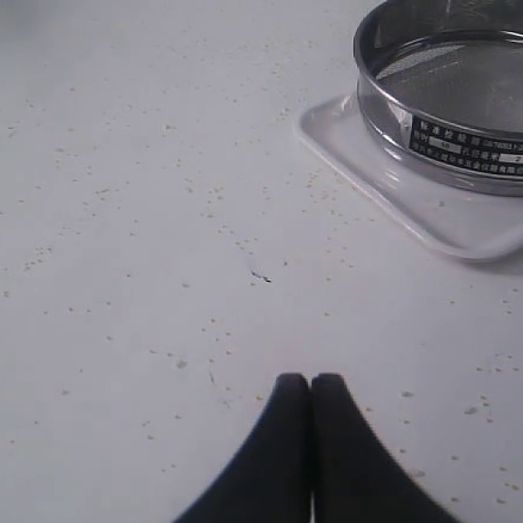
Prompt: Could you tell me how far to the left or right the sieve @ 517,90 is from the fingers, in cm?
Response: 15.6 cm right

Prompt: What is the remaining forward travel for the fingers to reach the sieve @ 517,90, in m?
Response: approximately 0.344 m

